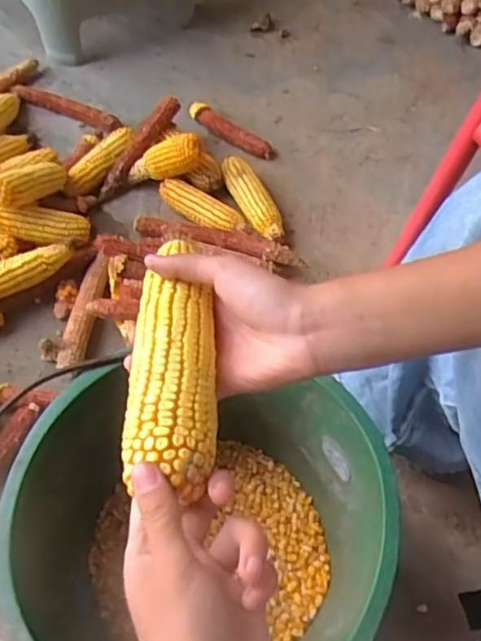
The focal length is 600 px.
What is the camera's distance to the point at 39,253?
80.9cm

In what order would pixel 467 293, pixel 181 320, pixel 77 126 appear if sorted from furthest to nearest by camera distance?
pixel 77 126, pixel 181 320, pixel 467 293

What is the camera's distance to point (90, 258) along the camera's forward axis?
0.869 meters

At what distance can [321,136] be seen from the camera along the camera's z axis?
1.004 metres

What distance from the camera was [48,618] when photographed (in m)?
0.601

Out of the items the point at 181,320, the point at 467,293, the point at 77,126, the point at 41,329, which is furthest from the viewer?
the point at 77,126

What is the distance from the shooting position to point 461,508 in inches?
28.37

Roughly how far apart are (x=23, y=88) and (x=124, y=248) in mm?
412

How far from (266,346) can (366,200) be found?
665mm

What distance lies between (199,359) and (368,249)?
62.8 centimetres

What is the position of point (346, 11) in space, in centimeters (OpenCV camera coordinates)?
(20.3, -59.1, 113.4)

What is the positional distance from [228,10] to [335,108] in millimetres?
357

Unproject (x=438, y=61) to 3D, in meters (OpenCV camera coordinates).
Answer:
(0.361, -0.473, 1.082)

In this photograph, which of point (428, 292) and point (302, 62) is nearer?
point (428, 292)

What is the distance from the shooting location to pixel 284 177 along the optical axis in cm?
96.9

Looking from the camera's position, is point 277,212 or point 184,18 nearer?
point 277,212

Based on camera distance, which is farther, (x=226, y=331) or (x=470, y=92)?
(x=470, y=92)

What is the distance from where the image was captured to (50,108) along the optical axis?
1013mm

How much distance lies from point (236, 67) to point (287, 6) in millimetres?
192

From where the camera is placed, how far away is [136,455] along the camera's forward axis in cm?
29.9

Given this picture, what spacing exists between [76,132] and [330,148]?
0.430 m

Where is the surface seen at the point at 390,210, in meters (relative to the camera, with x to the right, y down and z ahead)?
(0.232, -0.171, 0.926)

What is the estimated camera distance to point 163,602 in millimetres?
257
